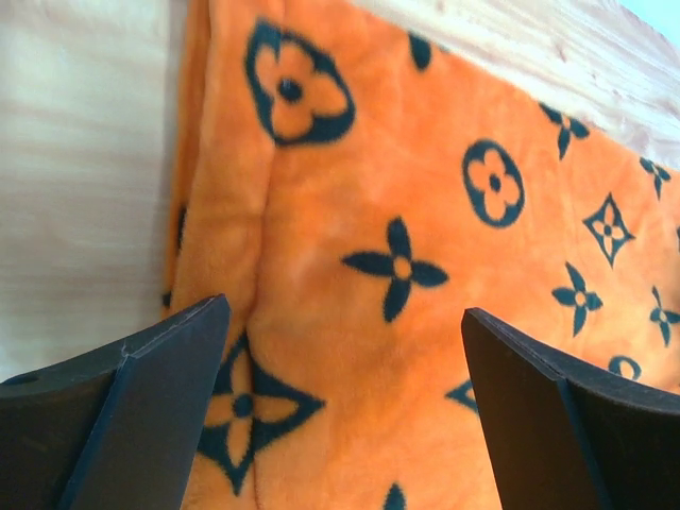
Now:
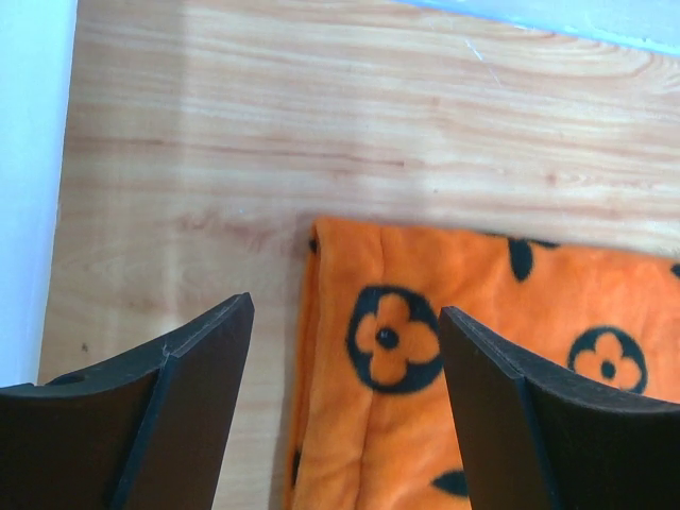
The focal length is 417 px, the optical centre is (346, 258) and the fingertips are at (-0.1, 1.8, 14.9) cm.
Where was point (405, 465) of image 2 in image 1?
[314, 226]
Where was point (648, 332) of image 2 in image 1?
[524, 157]
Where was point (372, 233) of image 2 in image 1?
out of view
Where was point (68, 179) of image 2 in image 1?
out of view
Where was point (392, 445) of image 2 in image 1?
[300, 198]
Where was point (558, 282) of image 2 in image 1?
[453, 81]
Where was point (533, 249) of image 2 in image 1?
[431, 45]
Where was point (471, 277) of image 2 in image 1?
[375, 47]
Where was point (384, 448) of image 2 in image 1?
[290, 199]
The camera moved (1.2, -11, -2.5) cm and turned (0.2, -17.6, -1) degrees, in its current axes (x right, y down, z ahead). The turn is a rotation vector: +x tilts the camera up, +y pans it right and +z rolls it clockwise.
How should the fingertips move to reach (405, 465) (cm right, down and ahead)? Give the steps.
Match in image 1: (314, 226)
Lens distortion: small
Without the rotation = (314, 226) rotated by (-0.2, 17.6, 1) degrees = (444, 227)
Shift in y = 227 - 465 = -238 px
Pixels from centre = 227 - 258 = -31 px
Depth = (focal length * move down - pixels from centre * move ahead) / shift = (417 * (-11) - (-31) * (-2.5)) / (-238) = (-4587 - 77.5) / (-238) = -4664.5 / (-238) = 19.6 cm
Right of the camera = (x - centre x) * depth / focal length = (405 - 346) * 19.6 / 417 = 2.8 cm
Down from the camera = (y - centre y) * depth / focal length = (465 - 258) * 19.6 / 417 = 9.7 cm
From the fingertips = (right, down, depth) - fingertips = (2.8, 9.7, 19.6) - (-0.1, 1.8, 14.9) = (2.9, 7.9, 4.7) cm
Between the fingers? no
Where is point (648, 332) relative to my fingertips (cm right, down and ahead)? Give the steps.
Match in image 1: (524, 157)
Lens distortion: small
Without the rotation = (524, 157) rotated by (-0.2, 17.6, 1) degrees = (707, 142)
Shift in y = 142 - 332 = -190 px
Pixels from centre = 142 - 258 = -116 px
Depth = (focal length * move down - pixels from centre * move ahead) / shift = (417 * (-11) - (-116) * (-2.5)) / (-190) = (-4587 - 290) / (-190) = -4877 / (-190) = 25.7 cm
Right of the camera: about 19.0 cm
Down from the camera: about 4.6 cm
From the fingertips = (right, down, depth) - fingertips = (19.0, 4.6, 25.7) - (-0.1, 1.8, 14.9) = (19.1, 2.8, 10.8) cm
Between the fingers? no
